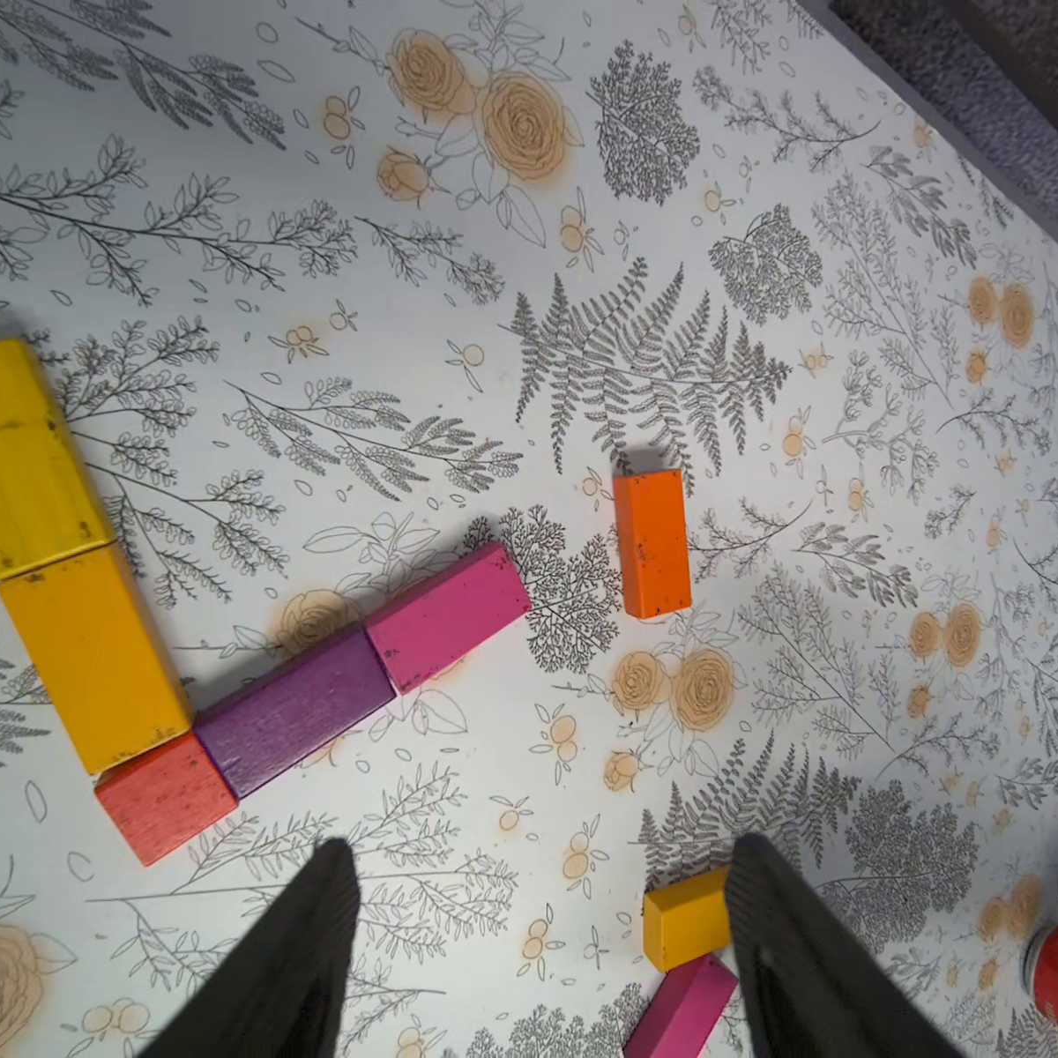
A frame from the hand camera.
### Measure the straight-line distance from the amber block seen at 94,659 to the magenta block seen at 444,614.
109 mm.

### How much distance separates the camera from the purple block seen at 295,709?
205 mm.

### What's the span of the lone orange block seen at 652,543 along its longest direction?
59 mm.

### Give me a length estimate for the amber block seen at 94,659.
60 mm.

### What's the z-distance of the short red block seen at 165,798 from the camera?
189 mm.

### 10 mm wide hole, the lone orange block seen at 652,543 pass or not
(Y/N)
N.

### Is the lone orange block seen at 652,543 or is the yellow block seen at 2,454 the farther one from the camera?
The lone orange block.

